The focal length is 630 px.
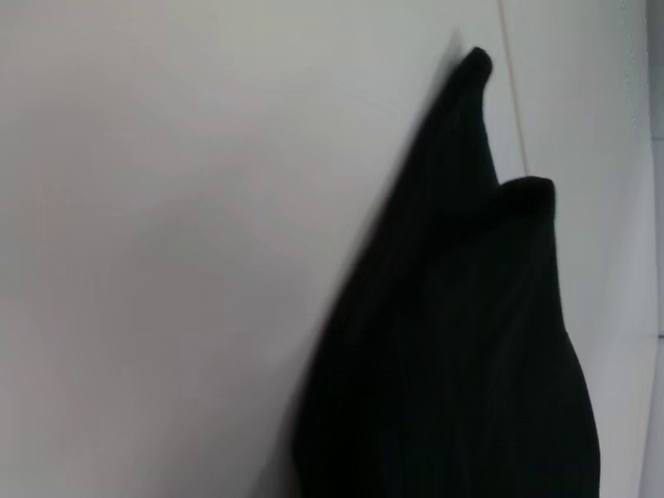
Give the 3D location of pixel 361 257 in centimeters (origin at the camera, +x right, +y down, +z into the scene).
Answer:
(1.1, 0.2, 19.4)

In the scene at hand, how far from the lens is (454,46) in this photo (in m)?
0.25

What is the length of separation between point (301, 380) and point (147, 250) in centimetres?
6.4

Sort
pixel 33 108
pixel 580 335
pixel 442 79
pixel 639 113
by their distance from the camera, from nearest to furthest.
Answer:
pixel 33 108
pixel 442 79
pixel 580 335
pixel 639 113

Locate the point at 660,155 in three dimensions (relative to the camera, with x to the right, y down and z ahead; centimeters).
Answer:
(48.5, -14.2, 92.4)

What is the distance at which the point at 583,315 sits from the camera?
1.642ft

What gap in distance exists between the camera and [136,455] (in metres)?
0.12

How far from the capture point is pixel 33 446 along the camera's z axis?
0.10 meters

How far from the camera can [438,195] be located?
22.8 centimetres

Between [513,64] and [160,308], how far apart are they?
10.10 inches

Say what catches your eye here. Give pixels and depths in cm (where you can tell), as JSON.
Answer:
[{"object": "black shirt", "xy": [467, 363]}, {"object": "pale tabletop", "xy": [157, 260], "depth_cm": 12.2}]

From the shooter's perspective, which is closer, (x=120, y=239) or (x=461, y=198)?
(x=120, y=239)

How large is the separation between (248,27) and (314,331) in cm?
7.9

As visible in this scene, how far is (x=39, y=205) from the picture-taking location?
0.331 feet

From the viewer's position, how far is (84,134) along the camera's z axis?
0.11 meters

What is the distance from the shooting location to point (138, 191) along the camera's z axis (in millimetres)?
118

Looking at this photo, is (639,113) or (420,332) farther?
(639,113)

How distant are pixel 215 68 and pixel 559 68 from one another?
331mm
